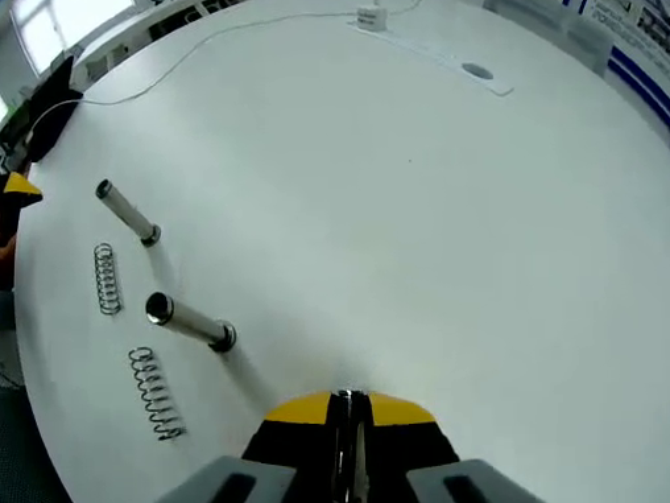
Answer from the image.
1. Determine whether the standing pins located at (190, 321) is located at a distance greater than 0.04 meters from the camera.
Yes
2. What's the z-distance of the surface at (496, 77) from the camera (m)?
0.253
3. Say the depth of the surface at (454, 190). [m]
0.169
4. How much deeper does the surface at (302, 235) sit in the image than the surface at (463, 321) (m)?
0.026
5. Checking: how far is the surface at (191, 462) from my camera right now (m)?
0.101
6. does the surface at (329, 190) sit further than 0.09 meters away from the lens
Yes
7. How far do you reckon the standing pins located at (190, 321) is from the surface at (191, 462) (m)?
0.087
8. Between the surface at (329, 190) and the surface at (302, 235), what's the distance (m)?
0.035
